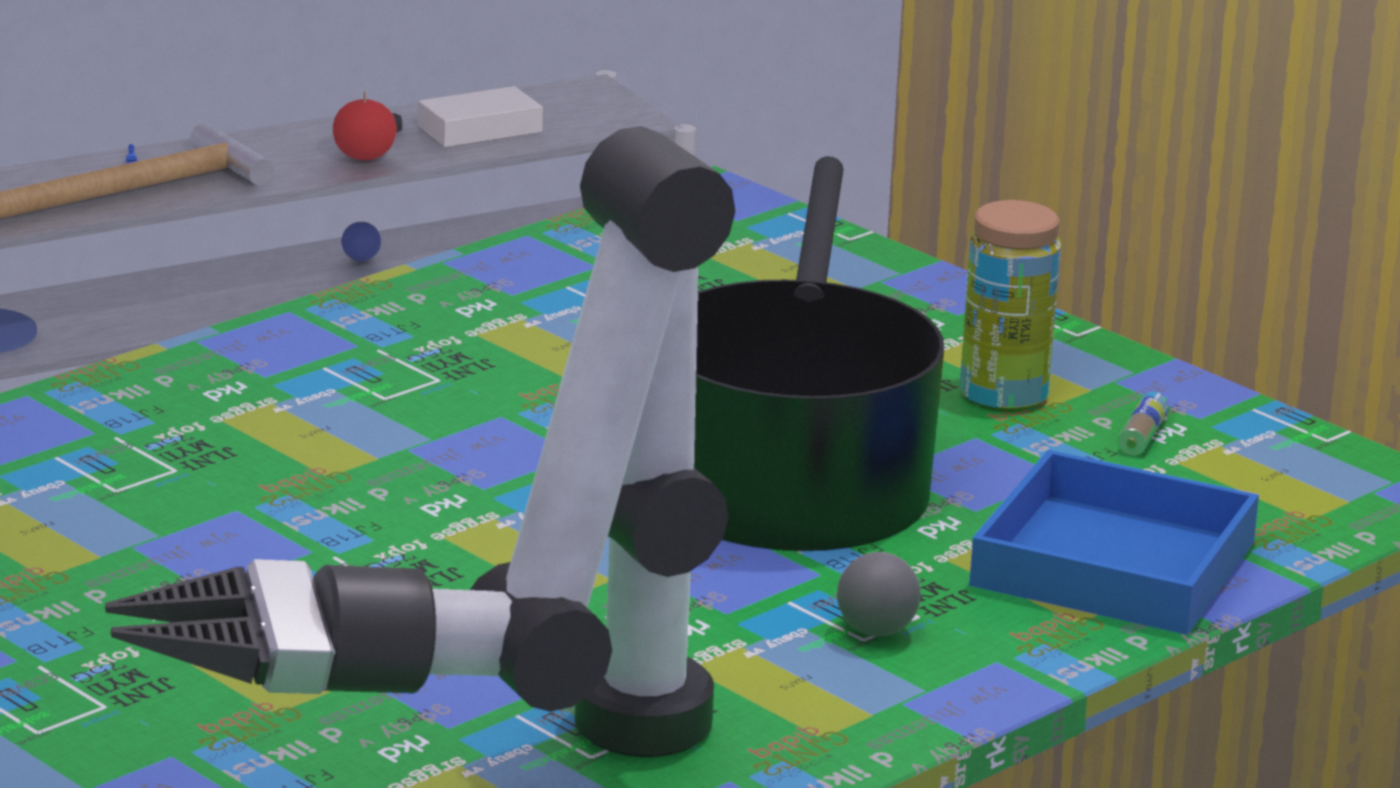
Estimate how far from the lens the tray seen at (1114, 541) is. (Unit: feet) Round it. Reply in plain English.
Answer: That's 10 feet.
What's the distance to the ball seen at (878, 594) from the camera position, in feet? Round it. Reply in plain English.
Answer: I'd say 9 feet.
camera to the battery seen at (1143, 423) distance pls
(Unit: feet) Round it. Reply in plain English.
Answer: Its depth is about 10 feet.
